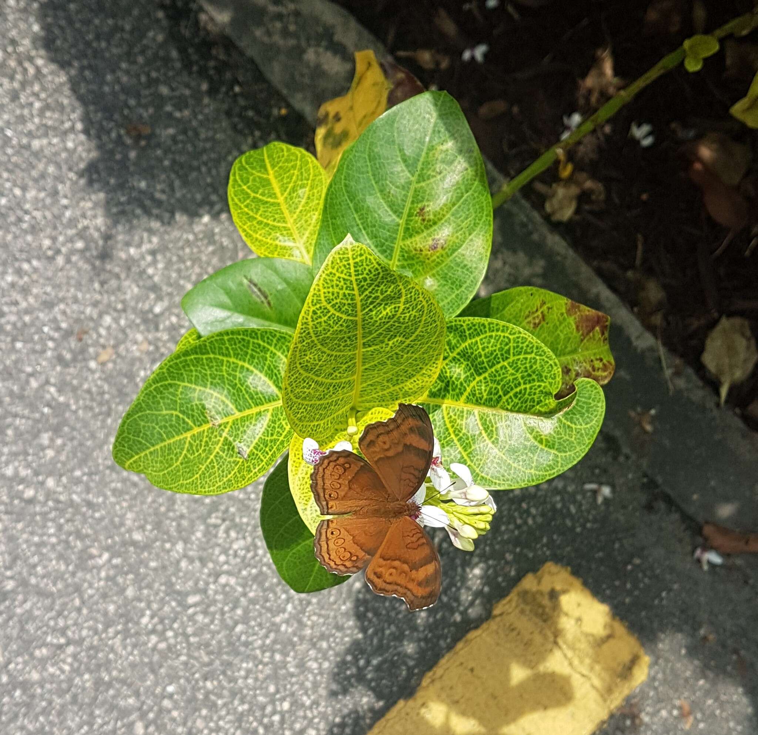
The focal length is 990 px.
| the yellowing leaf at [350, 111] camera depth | 38.0 cm. |
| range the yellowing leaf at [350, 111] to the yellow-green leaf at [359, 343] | 14.2 cm. |
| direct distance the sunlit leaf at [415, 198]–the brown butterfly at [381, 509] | 9.7 cm. |
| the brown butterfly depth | 26.9 cm. |
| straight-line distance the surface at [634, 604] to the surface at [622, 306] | 14.6 cm. |
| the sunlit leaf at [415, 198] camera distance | 30.3 cm. |
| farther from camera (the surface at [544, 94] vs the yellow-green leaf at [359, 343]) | The surface at [544, 94]. |
